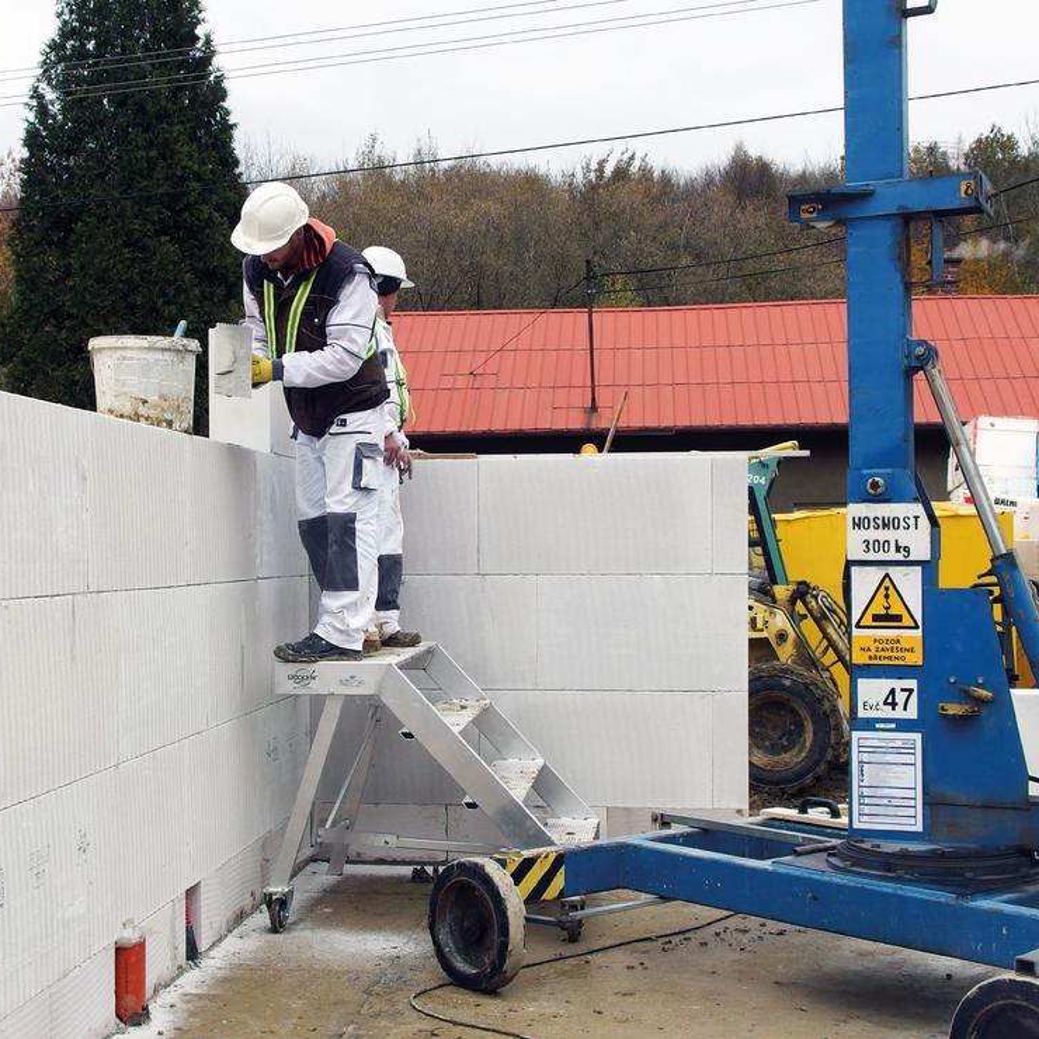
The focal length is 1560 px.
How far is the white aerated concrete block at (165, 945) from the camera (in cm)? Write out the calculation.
Edge pixels: (182, 894), (148, 997)
Actual size ≈ 35.9 cm
Size in pixels = √((182 - 148)² + (997 - 894)²) = 108 px
Depth = focal length × actual size / size in pixels = 1560 × 35.9 / 108 = 518.6 cm
